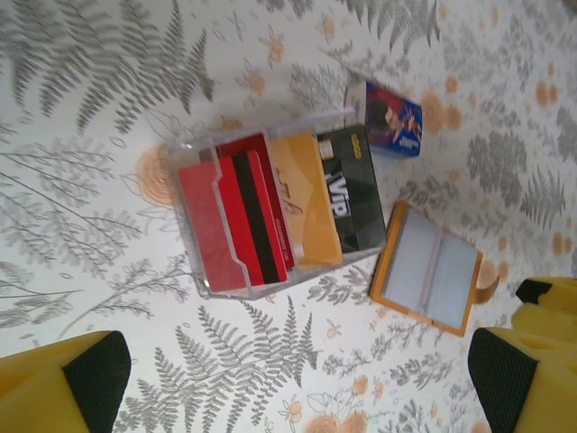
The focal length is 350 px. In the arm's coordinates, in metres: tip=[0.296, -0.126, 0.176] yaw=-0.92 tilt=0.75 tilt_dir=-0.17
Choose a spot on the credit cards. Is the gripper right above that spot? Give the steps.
Credit cards: pixel (267, 211)
Going straight down, the gripper lands at: (157, 279)
Offset right in the picture ≈ 0.053 m
Offset up in the picture ≈ 0.041 m
Picture right, in the arm's axes = (cos(yaw), sin(yaw)) = (cos(-0.92), sin(-0.92)) = (0.606, -0.796)
Picture up, in the arm's axes = (-sin(yaw), cos(yaw)) = (0.796, 0.606)
Move = offset right × picture right + offset up × picture up = 0.053 × (0.606, -0.796) + 0.041 × (0.796, 0.606) = (0.065, -0.017) m
Goal = tip + move = (0.296, -0.126) + (0.065, -0.017) = (0.361, -0.143) m
Distance to move = √(0.065² + (-0.017)²) = 0.067 m
Lined up (within 0.02 m)? 0.067 ≥ 0.02, so no
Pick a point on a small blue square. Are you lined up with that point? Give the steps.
Small blue square: pixel (395, 119)
Going straight down, the gripper lands at: (157, 279)
Offset right in the picture ≈ 0.194 m
Offset up in the picture ≈ 0.125 m
Picture right, in the arm's axes = (cos(yaw), sin(yaw)) = (cos(-0.92), sin(-0.92)) = (0.606, -0.796)
Picture up, in the arm's axes = (-sin(yaw), cos(yaw)) = (0.796, 0.606)
Move = offset right × picture right + offset up × picture up = 0.194 × (0.606, -0.796) + 0.125 × (0.796, 0.606) = (0.217, -0.079) m
Goal = tip + move = (0.296, -0.126) + (0.217, -0.079) = (0.513, -0.205) m
Distance to move = √(0.217² + (-0.079)²) = 0.231 m
Lined up (within 0.02 m)? 0.231 ≥ 0.02, so no
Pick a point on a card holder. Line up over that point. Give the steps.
Card holder: pixel (428, 271)
Going straight down, the gripper lands at: (157, 279)
Offset right in the picture ≈ 0.268 m
Offset up in the picture ≈ -0.017 m (as if seen from straight overhead; perspective puts the point's pixel above the landing spot)
Picture right, in the arm's axes = (cos(yaw), sin(yaw)) = (cos(-0.92), sin(-0.92)) = (0.606, -0.796)
Picture up, in the arm's axes = (-sin(yaw), cos(yaw)) = (0.796, 0.606)
Move = offset right × picture right + offset up × picture up = 0.268 × (0.606, -0.796) + (-0.017) × (0.796, 0.606) = (0.149, -0.224) m
Goal = tip + move = (0.296, -0.126) + (0.149, -0.224) = (0.445, -0.350) m
Distance to move = √(0.149² + (-0.224)²) = 0.269 m
Lined up to begin with (within 0.02 m)? 0.269 ≥ 0.02, so no
